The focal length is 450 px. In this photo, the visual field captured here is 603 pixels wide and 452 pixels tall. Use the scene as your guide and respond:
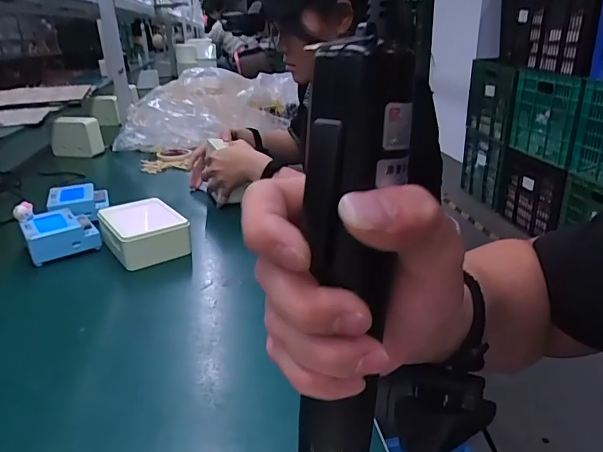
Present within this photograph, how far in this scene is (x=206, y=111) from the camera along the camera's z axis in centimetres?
130.6

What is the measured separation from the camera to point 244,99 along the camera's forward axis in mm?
1314

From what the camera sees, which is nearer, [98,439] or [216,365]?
[98,439]

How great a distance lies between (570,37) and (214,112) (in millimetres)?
1418

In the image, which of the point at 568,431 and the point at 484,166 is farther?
the point at 484,166

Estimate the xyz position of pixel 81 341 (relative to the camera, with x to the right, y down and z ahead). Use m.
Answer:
(-0.248, 0.130, 0.507)

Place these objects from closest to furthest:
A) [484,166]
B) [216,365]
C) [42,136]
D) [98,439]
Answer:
[98,439] < [216,365] < [42,136] < [484,166]

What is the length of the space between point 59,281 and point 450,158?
236.5cm

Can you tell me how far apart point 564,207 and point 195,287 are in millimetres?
1791

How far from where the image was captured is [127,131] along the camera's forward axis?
1.244 m

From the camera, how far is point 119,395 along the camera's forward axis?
1.414ft

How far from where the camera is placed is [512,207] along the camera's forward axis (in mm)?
2314

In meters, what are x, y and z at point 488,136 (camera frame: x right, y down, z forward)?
(1.048, -0.500, 2.528)

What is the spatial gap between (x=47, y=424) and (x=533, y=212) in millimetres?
2172

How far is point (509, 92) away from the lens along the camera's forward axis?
7.164 feet

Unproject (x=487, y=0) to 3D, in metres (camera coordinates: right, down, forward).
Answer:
(0.826, -1.005, 2.011)

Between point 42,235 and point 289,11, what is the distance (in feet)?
1.723

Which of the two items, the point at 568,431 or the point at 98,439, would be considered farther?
the point at 568,431

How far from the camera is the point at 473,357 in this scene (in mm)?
250

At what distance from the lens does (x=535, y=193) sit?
2114 millimetres

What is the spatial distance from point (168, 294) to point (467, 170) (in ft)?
7.898

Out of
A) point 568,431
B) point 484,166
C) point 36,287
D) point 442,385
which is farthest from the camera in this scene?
point 484,166

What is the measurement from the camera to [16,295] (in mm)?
593
